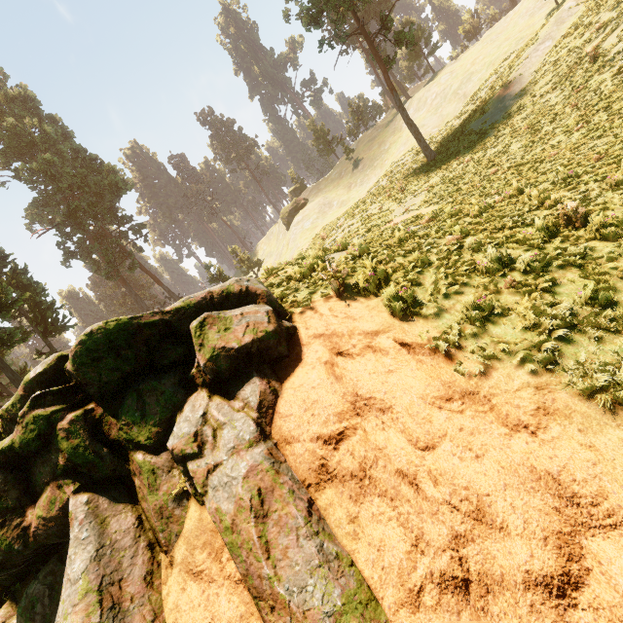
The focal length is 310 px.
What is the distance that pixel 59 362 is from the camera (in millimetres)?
6363

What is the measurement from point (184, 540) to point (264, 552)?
1877 mm

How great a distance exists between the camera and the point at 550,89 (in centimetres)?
1841

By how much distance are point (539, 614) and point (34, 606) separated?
350 inches

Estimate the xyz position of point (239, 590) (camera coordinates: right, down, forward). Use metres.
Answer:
(-0.99, 3.85, 4.30)

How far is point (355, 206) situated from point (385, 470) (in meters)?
24.0

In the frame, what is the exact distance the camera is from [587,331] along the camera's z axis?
489 centimetres

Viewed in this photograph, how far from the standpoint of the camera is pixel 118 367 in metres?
5.75

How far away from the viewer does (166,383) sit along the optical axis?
19.6ft

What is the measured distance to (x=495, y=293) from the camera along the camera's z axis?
6.17 m

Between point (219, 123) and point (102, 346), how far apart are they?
81.4 meters

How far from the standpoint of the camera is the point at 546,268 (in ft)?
20.6

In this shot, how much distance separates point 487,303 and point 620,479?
9.76 ft

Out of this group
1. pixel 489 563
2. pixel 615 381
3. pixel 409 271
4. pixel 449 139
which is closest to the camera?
pixel 489 563

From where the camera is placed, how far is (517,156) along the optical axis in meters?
15.7

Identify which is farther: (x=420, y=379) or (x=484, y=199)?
(x=484, y=199)

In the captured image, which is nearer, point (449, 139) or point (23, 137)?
point (449, 139)

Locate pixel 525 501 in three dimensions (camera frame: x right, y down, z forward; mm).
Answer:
(2568, 2287, 3744)

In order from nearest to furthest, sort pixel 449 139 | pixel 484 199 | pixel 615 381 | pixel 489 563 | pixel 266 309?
pixel 489 563, pixel 615 381, pixel 266 309, pixel 484 199, pixel 449 139

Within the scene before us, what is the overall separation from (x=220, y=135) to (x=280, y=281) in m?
77.0

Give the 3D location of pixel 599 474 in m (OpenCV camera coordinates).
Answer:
(3.41, 1.93, 3.70)

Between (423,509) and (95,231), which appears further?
(95,231)

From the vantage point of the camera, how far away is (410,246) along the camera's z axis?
8859 mm
